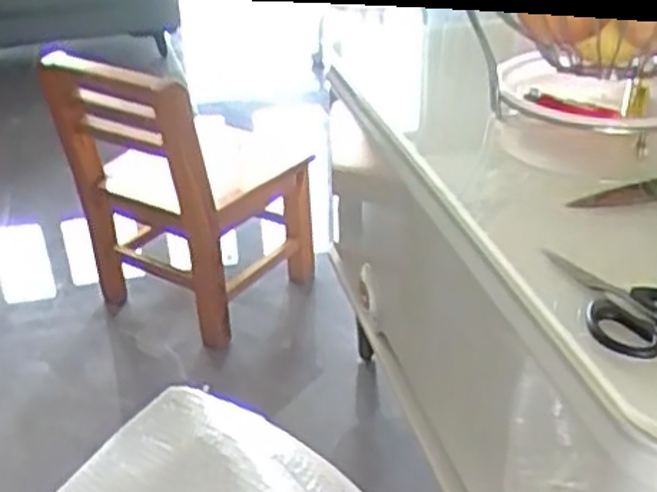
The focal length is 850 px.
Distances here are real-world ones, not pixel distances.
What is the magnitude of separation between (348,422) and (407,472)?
14.7cm

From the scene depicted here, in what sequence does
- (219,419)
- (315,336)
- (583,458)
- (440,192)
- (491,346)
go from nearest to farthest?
(440,192) → (583,458) → (219,419) → (491,346) → (315,336)

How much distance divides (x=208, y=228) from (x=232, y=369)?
0.735ft

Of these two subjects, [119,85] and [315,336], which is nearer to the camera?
[119,85]

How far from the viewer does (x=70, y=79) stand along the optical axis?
116.3cm

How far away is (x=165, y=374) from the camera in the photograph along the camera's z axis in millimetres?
1297

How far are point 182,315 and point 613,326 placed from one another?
0.892 m

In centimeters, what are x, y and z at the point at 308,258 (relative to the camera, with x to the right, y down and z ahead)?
(-3.3, 2.0, 140.7)

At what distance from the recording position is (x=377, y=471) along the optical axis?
1.244m

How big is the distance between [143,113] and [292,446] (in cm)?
51.7

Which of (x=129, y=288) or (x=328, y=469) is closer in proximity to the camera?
(x=328, y=469)

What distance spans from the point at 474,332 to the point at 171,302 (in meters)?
0.479

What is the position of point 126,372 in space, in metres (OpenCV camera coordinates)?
(-0.316, 0.198, 1.316)

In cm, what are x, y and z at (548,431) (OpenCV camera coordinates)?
(21.3, 18.0, 82.7)

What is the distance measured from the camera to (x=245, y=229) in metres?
1.494

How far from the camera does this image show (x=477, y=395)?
120.0 cm

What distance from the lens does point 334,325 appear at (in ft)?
4.427

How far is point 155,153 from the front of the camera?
3.764 feet

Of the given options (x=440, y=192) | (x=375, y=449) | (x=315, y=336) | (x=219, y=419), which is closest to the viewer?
(x=440, y=192)

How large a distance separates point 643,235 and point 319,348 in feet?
2.788

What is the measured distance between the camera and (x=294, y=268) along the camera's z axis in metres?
1.419

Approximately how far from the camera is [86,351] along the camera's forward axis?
137.5cm

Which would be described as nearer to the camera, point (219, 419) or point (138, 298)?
point (219, 419)
